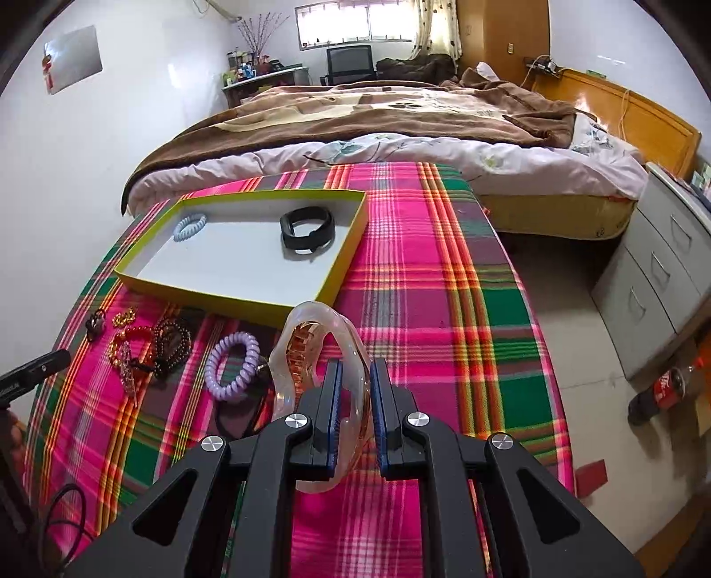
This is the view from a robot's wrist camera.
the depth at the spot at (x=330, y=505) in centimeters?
11.9 centimeters.
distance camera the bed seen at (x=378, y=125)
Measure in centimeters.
69.6 centimeters.
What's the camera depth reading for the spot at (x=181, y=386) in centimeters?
17.5 centimeters.
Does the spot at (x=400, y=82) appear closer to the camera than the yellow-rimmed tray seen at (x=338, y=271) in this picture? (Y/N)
N.
